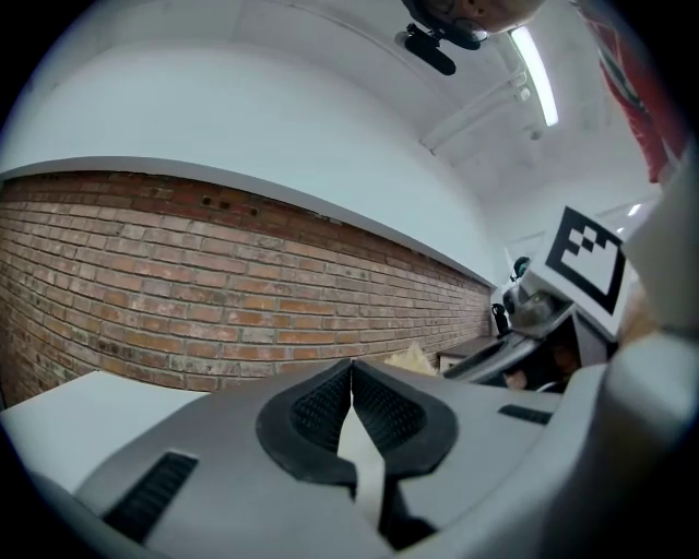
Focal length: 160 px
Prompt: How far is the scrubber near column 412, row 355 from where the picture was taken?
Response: About 12.7 centimeters

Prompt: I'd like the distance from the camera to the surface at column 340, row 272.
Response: About 76.3 centimeters

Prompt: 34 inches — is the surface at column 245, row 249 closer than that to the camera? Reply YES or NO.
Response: YES

